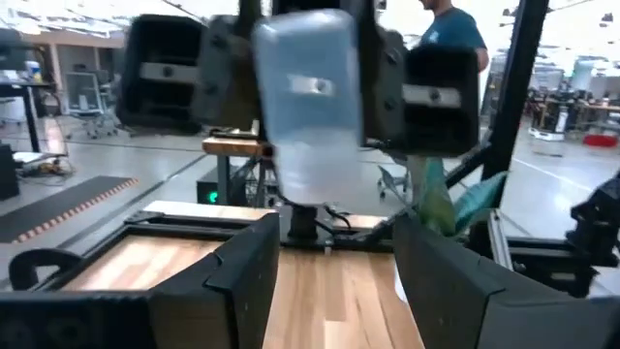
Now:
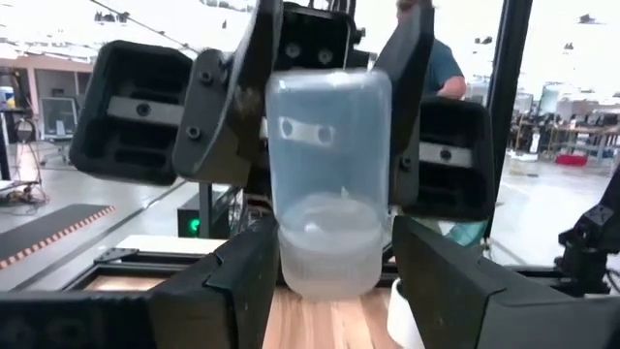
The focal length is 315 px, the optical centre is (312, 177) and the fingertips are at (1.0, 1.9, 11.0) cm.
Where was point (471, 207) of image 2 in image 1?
[457, 142]
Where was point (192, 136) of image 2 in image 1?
[207, 89]
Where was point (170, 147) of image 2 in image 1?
[191, 102]
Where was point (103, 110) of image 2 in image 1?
[136, 73]
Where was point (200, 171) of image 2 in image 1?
[215, 118]
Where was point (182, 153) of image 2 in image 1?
[201, 104]
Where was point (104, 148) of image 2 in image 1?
[140, 106]
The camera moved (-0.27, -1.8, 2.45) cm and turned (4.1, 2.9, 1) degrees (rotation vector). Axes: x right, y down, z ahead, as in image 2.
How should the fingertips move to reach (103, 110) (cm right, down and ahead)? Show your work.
Same point in image 1: (136, 73)
Lens distortion: too large to triangulate
Estimated depth ≈ 14.1 cm
Right of the camera = (x − centre x) × depth ÷ focal length = (103 − 312) × 14.1 ÷ 315 = -9.4 cm
Down from the camera = (y − centre y) × depth ÷ focal length = (110 − 177) × 14.1 ÷ 315 = -3.0 cm
From the fingertips = (right, down, depth) − fingertips = (-9.4, -3.0, 14.1) − (1.0, 1.9, 11.0) = (-10.4, -4.9, 3.1) cm
Between the fingers? no
